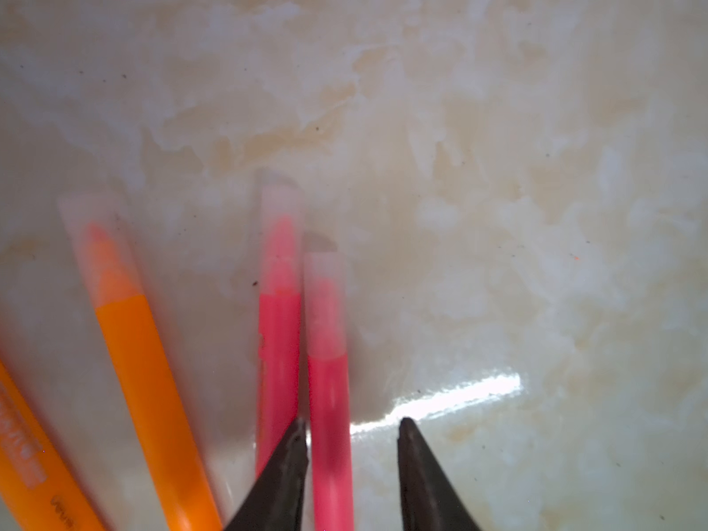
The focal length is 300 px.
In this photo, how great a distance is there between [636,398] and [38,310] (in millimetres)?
247

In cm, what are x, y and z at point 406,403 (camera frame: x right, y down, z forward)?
(2.2, 5.4, 12.4)

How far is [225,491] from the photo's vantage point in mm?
119

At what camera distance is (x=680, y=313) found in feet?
0.440

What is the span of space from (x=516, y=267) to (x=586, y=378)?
5.7 cm

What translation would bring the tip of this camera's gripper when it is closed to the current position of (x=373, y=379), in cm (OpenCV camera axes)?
(1.0, -0.7, 2.8)

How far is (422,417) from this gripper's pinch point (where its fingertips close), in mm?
44

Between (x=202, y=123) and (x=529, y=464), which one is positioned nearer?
(x=202, y=123)

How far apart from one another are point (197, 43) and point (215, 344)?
0.345 feet

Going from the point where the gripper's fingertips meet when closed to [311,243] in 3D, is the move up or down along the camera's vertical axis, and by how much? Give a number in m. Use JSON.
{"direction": "up", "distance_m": 0.059}

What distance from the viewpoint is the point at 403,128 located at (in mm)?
118

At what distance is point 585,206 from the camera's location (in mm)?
127

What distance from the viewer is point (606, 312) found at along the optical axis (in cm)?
13.1

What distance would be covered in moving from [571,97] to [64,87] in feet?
0.638

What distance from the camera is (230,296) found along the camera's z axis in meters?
0.115

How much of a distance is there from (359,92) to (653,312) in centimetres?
15.4

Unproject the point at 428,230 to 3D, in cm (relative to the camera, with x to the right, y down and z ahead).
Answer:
(3.0, -1.3, 12.1)

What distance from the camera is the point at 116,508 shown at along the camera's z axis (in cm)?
11.5

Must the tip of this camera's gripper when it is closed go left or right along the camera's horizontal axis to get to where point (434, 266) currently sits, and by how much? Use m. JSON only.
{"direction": "right", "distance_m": 0.035}

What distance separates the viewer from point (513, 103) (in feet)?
0.398

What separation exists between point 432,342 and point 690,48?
6.27 inches

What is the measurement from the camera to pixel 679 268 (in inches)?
5.23

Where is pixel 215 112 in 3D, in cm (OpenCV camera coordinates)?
(-5.2, -5.4, 11.0)
